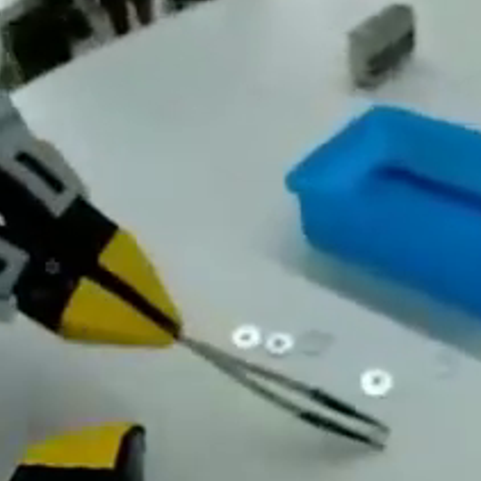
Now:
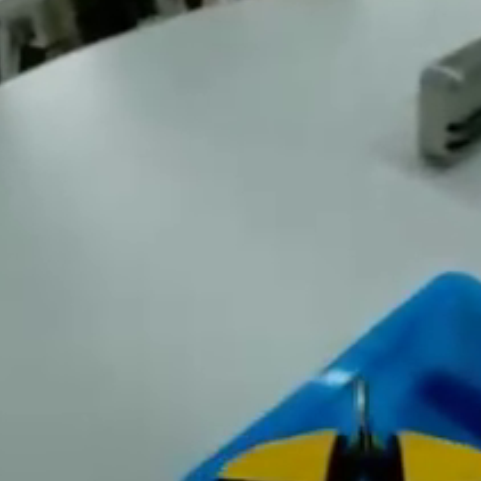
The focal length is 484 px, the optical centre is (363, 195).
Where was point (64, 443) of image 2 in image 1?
[191, 236]
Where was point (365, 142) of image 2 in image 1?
[319, 82]
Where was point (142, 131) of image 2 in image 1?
[167, 97]
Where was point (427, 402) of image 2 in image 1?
[379, 178]
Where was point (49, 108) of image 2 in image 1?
[79, 97]
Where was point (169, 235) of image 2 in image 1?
[216, 141]
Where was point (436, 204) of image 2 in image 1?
[367, 105]
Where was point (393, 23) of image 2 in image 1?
[319, 12]
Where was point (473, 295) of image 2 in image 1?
[390, 113]
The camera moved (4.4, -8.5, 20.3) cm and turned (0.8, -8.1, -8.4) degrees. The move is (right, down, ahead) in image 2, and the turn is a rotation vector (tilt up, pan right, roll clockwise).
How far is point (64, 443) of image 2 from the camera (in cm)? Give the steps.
In image 1: (191, 236)
Lens distortion: too large to triangulate
Estimated depth ~ 15.6 cm
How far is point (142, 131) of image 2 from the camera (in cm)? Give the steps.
In image 1: (167, 97)
Lens distortion: too large to triangulate
Estimated depth ~ 36.5 cm
